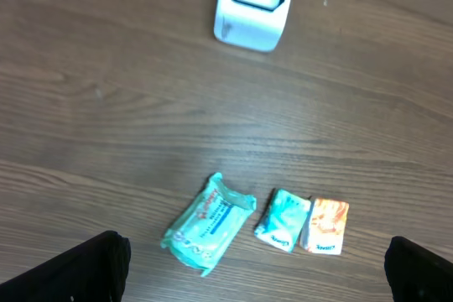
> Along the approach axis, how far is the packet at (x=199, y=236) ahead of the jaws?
193 millimeters
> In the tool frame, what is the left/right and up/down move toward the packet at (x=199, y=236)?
71 millimeters left; 177 millimeters down
